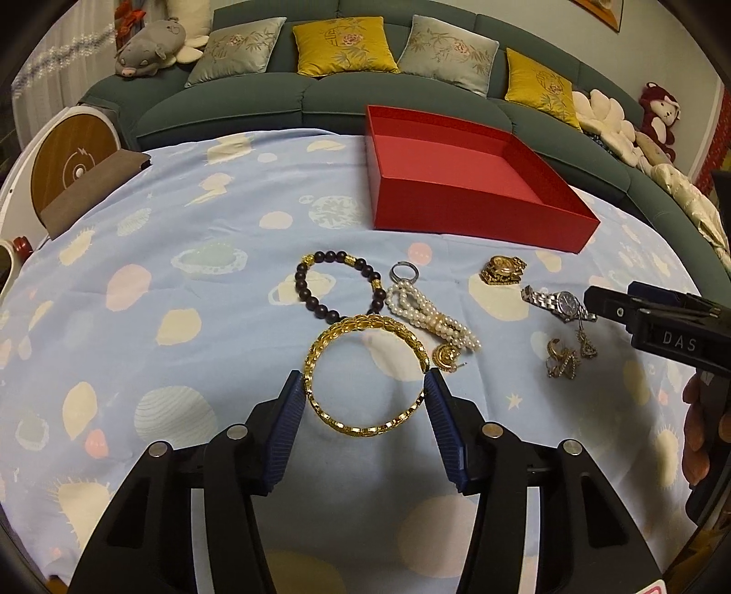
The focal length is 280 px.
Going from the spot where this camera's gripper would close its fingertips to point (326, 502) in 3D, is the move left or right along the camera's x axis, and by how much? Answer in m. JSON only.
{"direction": "left", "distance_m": 0.019}

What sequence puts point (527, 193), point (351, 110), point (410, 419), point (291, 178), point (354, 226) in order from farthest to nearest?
point (351, 110), point (527, 193), point (291, 178), point (354, 226), point (410, 419)

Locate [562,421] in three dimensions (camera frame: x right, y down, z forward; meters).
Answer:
(0.127, 0.075, 0.141)

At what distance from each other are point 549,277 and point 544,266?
0.043ft

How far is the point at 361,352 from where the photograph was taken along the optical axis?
0.532 ft

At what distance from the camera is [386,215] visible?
21.7cm

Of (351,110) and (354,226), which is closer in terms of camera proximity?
(354,226)

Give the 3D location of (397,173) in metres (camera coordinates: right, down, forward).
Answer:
(0.034, -0.151, 0.293)

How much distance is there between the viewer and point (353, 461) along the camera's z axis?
125 millimetres

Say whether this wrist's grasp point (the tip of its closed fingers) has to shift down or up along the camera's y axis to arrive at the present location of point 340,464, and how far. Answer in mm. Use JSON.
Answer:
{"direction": "down", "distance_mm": 43}

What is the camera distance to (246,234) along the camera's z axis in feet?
0.698

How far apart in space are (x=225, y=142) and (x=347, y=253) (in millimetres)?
291

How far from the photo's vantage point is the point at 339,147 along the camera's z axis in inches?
12.95

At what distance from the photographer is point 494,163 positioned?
36.3 cm

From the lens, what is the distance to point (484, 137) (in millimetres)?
362

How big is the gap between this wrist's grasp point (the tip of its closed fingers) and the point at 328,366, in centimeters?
3.2

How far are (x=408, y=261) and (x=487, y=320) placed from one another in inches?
2.88

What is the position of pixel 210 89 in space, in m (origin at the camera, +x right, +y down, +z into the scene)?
(-0.582, -0.809, 0.697)

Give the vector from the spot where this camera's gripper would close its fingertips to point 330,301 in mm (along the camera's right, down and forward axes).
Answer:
(-23, -38, 50)

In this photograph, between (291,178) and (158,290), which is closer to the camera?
(158,290)

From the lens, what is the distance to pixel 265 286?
7.18 inches

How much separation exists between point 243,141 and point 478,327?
0.365 meters

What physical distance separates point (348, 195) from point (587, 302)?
225 mm

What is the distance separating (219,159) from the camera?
0.296 m

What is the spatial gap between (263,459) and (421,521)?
9.3 cm

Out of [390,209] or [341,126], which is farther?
[341,126]

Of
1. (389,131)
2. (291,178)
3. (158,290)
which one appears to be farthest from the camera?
(389,131)
